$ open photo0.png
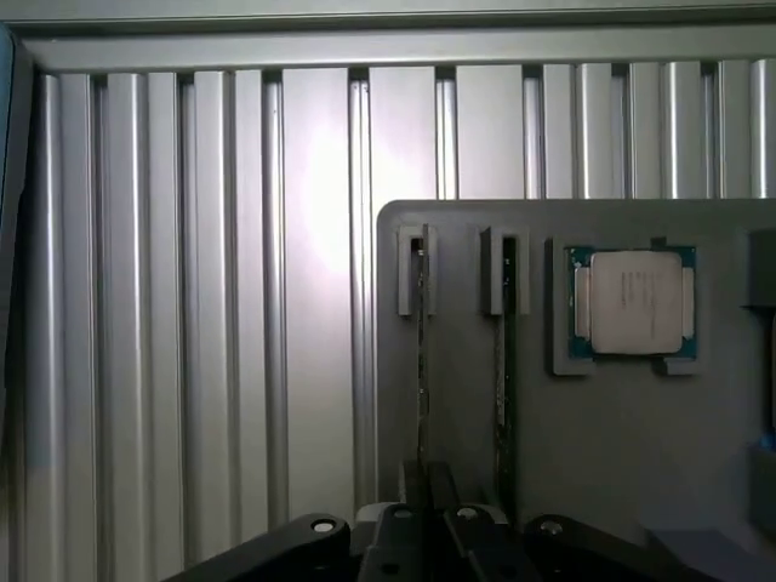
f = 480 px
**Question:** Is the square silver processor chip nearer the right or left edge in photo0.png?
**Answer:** right

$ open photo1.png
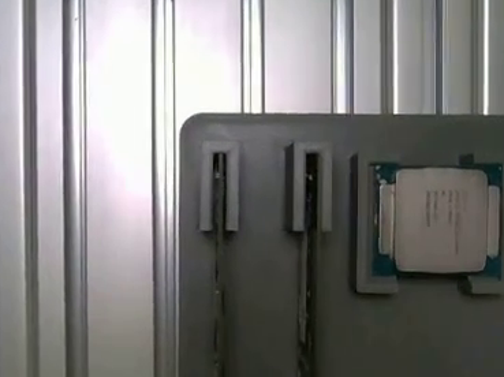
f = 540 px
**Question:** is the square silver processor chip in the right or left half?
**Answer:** right

